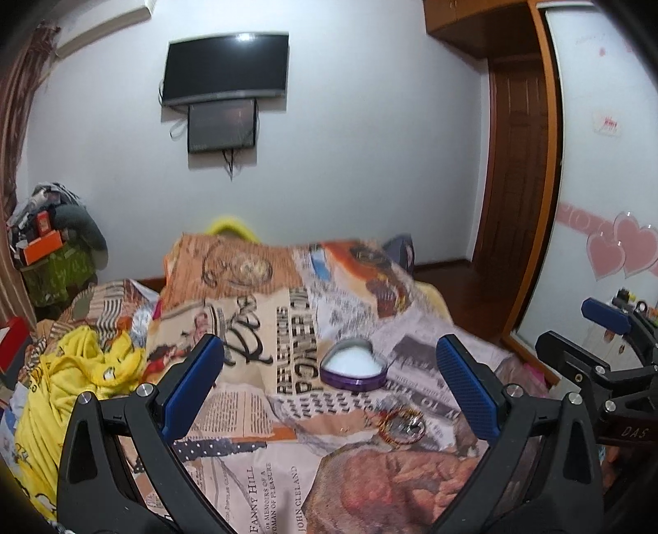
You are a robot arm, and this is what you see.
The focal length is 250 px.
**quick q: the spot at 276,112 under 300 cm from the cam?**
Yes

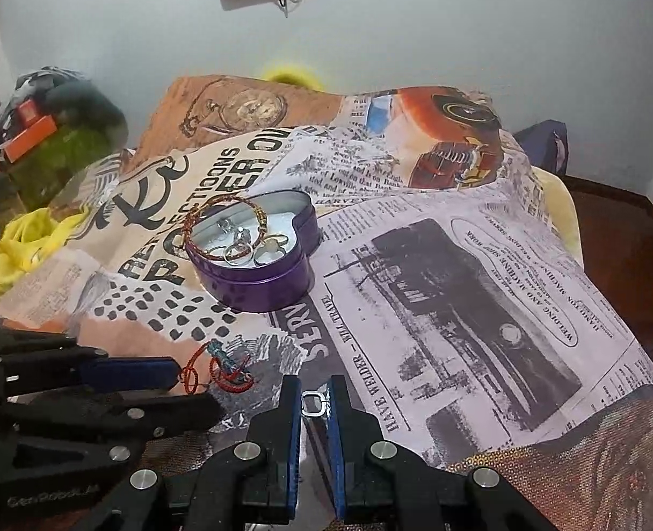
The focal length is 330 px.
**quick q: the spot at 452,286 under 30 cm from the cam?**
Yes

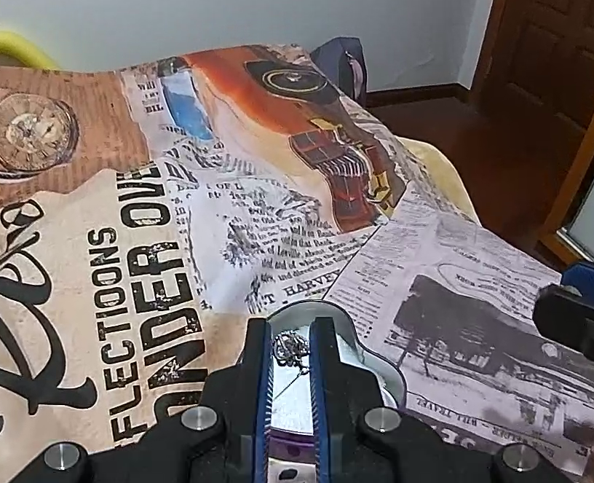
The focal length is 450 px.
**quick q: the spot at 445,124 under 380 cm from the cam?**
Yes

